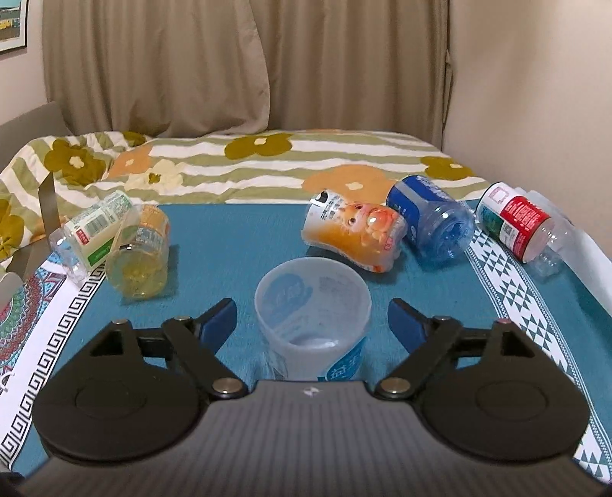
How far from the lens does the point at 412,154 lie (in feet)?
3.341

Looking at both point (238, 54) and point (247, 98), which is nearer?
point (238, 54)

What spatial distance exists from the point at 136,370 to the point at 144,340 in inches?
1.02

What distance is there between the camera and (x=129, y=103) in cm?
117.5

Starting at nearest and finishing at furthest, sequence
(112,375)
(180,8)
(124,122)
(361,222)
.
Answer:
(112,375) < (361,222) < (180,8) < (124,122)

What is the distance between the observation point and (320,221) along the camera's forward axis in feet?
0.818

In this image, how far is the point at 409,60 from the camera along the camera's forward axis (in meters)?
1.171

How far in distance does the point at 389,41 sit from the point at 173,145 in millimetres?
1114

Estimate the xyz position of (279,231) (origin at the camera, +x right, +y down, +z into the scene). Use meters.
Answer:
(-0.034, -0.004, 0.313)

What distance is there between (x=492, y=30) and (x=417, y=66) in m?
0.493

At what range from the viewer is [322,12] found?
1.038m

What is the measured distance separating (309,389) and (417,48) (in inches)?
60.44

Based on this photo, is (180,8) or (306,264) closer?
(306,264)

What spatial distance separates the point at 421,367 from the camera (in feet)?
0.204

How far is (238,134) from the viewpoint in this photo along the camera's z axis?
1.188 metres

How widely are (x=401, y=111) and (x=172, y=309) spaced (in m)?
1.462

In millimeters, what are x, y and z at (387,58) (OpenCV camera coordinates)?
(378, -864, 1164)

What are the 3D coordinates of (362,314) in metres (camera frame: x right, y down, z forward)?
(0.025, 0.039, 0.133)

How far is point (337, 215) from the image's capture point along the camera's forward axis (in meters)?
0.245

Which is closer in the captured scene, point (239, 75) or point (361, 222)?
point (361, 222)

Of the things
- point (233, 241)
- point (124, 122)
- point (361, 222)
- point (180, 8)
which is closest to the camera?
point (361, 222)

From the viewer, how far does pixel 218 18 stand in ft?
3.124

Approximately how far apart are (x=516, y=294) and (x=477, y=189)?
1.977 ft
